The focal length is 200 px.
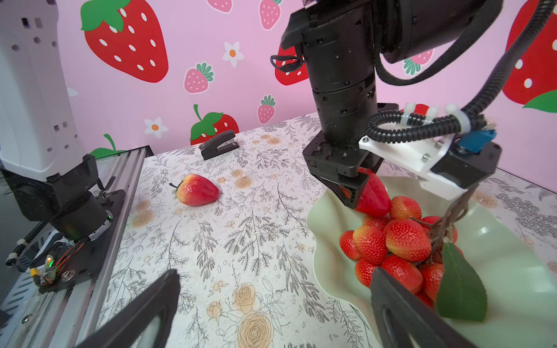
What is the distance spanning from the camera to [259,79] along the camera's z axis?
638 millimetres

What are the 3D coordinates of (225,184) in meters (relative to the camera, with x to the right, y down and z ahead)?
(-0.109, 0.033, 0.432)

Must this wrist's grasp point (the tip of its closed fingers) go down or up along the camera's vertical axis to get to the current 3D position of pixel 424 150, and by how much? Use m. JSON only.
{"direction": "up", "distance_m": 0.063}

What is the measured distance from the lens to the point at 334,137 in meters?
0.198

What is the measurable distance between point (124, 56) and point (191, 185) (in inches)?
15.34

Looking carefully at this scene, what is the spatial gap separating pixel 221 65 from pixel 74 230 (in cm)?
49.3

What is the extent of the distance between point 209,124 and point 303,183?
1.325ft

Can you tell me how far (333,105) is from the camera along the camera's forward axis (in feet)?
0.571

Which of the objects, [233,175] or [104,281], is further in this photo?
[233,175]

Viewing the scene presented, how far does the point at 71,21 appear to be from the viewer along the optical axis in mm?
430

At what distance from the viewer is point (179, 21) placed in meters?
0.498

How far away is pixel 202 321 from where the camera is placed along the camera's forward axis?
23.2cm

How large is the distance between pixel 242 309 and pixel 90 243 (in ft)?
0.936

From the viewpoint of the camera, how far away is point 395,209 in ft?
0.795

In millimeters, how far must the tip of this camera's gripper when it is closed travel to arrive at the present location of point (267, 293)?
185

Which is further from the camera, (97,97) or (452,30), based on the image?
(97,97)

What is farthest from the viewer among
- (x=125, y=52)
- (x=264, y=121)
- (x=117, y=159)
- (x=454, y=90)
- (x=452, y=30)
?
(x=264, y=121)

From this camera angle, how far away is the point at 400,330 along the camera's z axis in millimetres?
79

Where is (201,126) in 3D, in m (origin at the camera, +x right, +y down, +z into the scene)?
(-0.242, -0.128, 0.643)

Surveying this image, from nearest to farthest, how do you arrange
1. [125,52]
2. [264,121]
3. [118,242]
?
[118,242]
[125,52]
[264,121]

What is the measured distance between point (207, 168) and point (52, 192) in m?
0.266

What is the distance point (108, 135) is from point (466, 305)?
782 millimetres

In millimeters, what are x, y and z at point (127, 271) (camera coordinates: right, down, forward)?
(-221, 145, 292)

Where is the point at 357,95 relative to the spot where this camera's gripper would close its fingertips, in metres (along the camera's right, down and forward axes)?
(0.070, -0.108, 0.069)

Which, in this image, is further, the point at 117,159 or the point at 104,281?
the point at 117,159

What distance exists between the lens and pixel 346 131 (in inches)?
7.37

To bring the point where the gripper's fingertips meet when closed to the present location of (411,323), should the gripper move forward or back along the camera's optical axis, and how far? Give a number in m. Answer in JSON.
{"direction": "back", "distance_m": 0.027}
